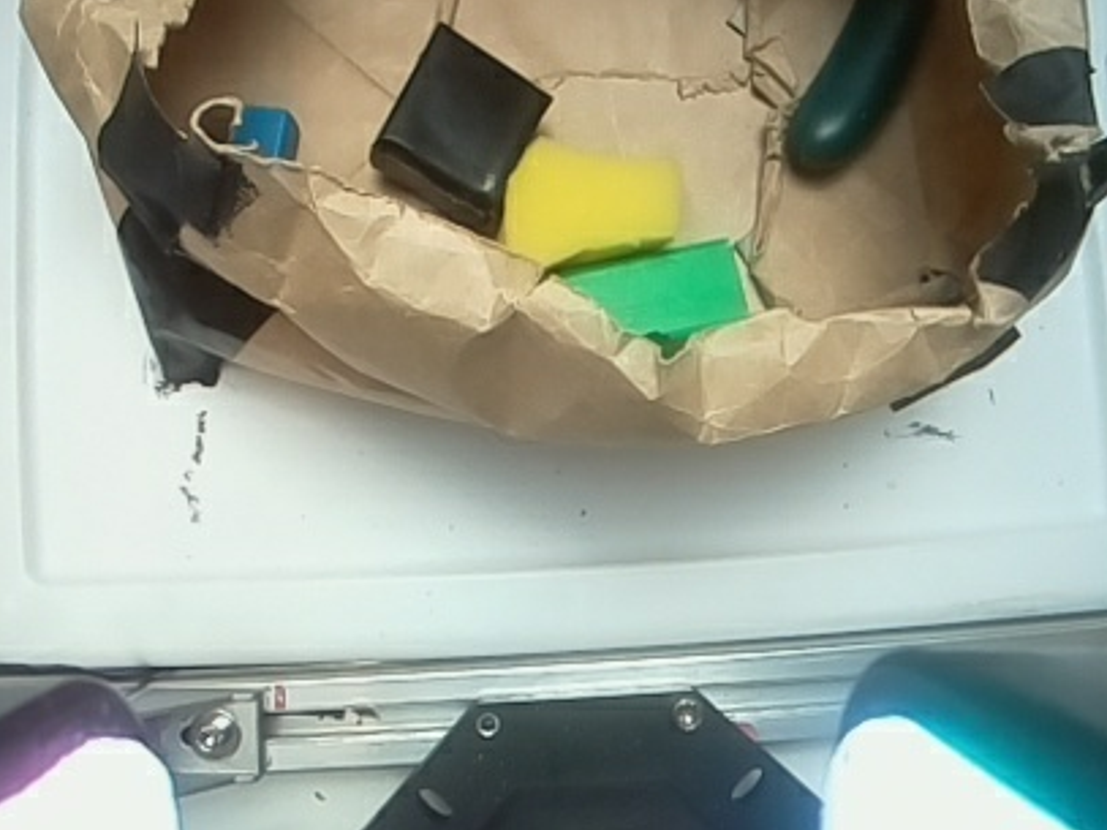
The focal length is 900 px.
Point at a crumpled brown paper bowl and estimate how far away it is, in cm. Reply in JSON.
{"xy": [466, 311], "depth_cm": 17.6}
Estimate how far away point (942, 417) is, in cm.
27.7
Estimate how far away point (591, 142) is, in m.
0.290
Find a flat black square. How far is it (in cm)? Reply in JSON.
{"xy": [458, 123], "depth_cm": 26.5}
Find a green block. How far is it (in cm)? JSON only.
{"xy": [678, 287], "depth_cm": 27.1}
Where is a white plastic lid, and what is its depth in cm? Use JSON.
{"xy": [545, 518], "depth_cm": 27.8}
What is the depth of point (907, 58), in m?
0.272
